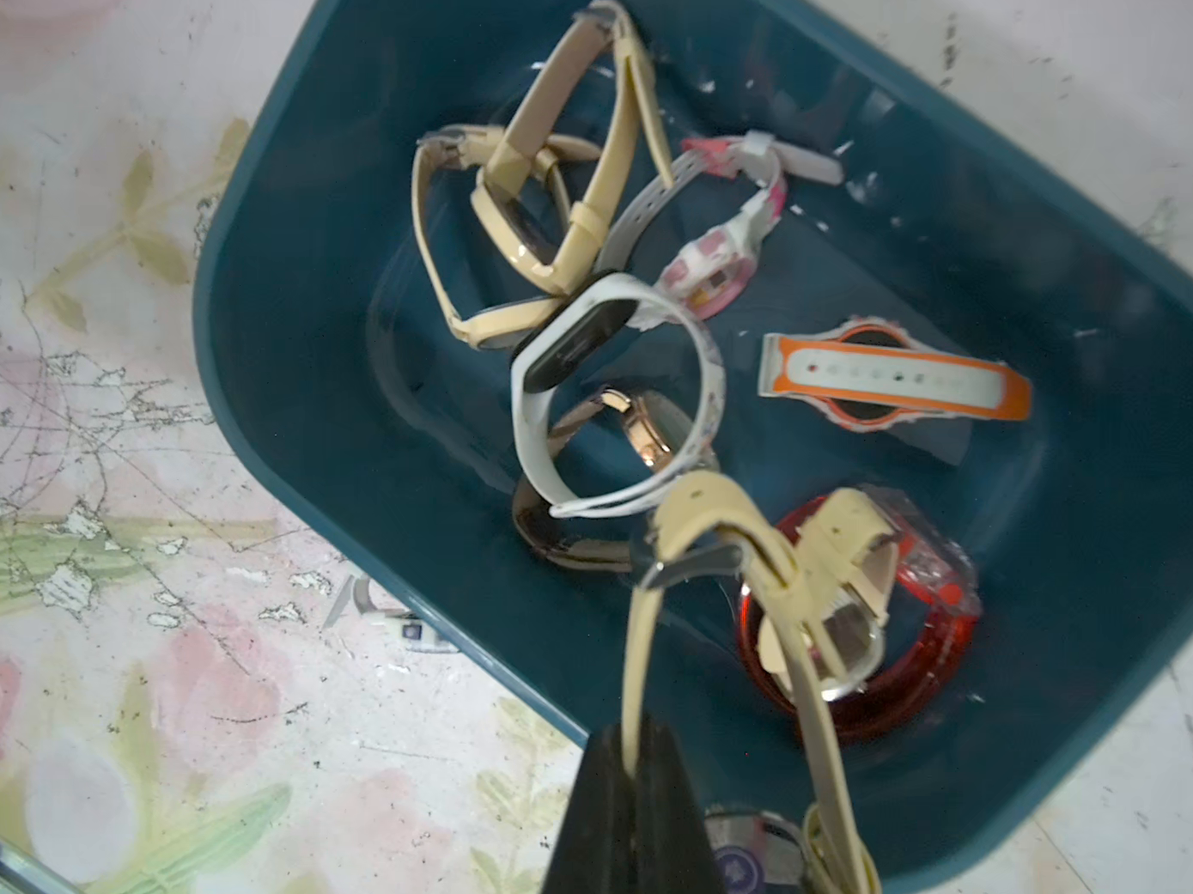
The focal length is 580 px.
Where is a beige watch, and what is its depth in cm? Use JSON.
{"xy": [551, 264], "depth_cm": 16.1}
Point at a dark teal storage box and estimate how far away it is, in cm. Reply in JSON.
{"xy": [1101, 504], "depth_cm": 15.5}
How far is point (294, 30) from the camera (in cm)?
21.1
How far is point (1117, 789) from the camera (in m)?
0.195
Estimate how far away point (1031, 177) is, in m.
0.120
